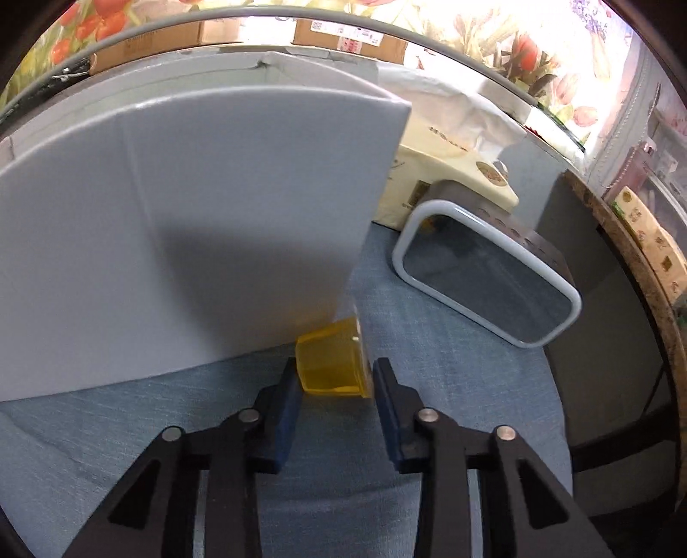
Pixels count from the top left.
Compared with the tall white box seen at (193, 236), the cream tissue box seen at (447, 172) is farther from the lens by 10.0 cm.
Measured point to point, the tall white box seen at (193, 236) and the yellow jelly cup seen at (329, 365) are 7.4 cm apart.
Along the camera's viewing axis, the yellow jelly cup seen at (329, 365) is 10.8 cm out.
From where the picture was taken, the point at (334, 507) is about 9.3 cm away.
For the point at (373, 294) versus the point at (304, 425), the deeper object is the point at (373, 294).
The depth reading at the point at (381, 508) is 9.5 cm.
